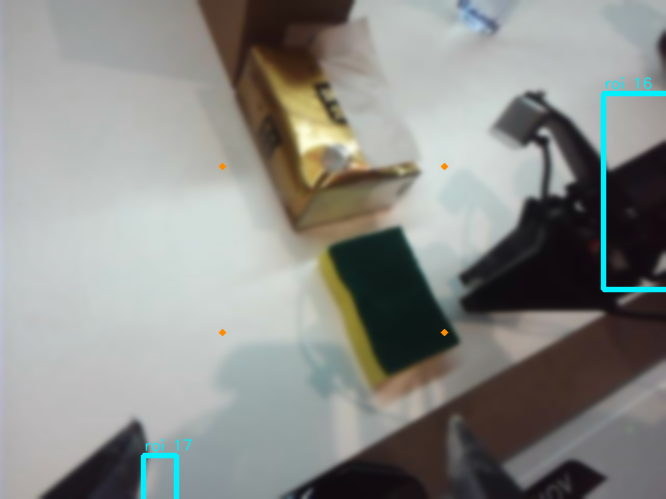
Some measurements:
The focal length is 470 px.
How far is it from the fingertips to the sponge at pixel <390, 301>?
About 25.1 centimetres
